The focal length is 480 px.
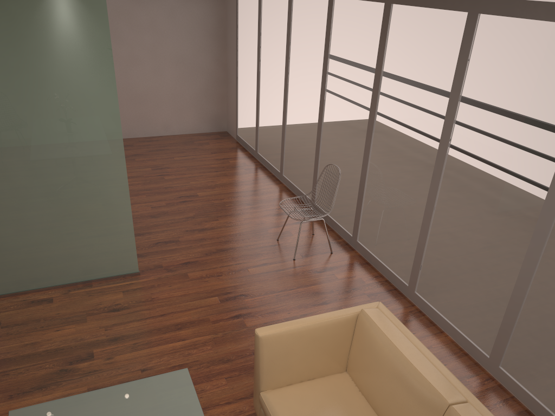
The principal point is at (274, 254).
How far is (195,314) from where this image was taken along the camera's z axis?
4.13m

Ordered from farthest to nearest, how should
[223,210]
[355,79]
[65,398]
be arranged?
[223,210] > [355,79] > [65,398]

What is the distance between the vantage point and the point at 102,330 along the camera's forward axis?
3.90 meters

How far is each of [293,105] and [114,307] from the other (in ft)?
11.4

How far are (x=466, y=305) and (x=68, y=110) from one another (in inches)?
136

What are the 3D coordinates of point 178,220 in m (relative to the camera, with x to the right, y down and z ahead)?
(-1.14, -0.40, 5.67)

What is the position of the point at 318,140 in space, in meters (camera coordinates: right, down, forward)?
(0.52, -1.34, 5.60)

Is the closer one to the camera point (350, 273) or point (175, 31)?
point (350, 273)

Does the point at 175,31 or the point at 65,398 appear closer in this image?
the point at 65,398

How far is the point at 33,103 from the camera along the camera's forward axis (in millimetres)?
3599

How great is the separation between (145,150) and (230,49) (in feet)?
7.36

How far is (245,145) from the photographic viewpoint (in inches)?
317

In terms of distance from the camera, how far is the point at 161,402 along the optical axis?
255 cm

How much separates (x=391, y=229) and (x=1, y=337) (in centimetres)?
347

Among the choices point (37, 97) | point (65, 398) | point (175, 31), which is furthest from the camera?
point (175, 31)

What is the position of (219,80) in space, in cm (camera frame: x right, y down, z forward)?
(-96, -307, 847)

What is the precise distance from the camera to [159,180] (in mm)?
6745

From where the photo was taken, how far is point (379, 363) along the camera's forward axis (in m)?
2.69

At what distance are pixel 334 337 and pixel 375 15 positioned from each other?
2992mm

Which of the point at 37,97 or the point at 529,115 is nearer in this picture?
the point at 529,115

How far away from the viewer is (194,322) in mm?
4042

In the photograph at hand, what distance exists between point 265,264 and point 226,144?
4008mm

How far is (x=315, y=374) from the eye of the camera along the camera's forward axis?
9.73ft
